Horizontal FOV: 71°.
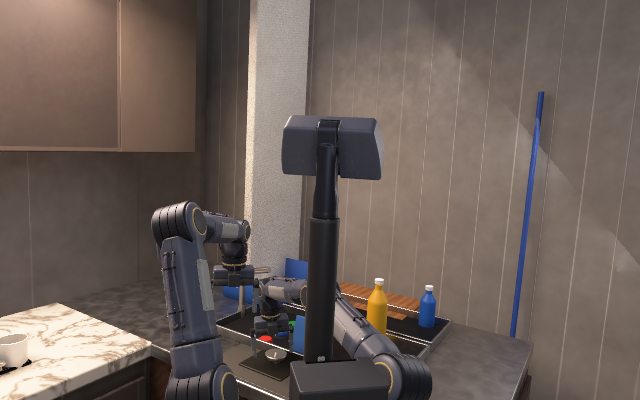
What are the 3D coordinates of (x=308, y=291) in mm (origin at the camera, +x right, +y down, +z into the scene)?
(-20, 159, 784)

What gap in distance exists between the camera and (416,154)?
7.478 ft

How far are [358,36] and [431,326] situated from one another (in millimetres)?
1506

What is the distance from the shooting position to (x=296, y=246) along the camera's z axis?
8.560 ft

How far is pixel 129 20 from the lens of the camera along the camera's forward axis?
2.00 m

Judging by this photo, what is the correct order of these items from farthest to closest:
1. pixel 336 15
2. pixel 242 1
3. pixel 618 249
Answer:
pixel 242 1
pixel 336 15
pixel 618 249

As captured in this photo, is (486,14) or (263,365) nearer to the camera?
(263,365)

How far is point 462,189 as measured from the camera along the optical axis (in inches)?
85.52

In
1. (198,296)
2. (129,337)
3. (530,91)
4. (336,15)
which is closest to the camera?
(198,296)

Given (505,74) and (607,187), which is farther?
(505,74)

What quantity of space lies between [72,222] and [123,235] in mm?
315

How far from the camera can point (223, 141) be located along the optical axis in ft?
9.74

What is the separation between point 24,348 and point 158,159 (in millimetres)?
1497

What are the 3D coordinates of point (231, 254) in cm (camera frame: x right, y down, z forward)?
(-24.0, 14.8, 122.6)

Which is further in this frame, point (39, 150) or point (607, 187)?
point (607, 187)

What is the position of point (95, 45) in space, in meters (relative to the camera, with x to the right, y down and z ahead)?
(-0.936, -0.644, 1.884)

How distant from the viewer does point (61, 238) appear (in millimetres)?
2304

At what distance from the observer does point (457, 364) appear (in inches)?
63.46

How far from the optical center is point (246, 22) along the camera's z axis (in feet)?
9.14

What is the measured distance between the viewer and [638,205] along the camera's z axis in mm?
1809

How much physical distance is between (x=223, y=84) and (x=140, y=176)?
0.79m

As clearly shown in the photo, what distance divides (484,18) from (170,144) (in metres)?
1.61

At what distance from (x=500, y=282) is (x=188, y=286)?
167.1cm
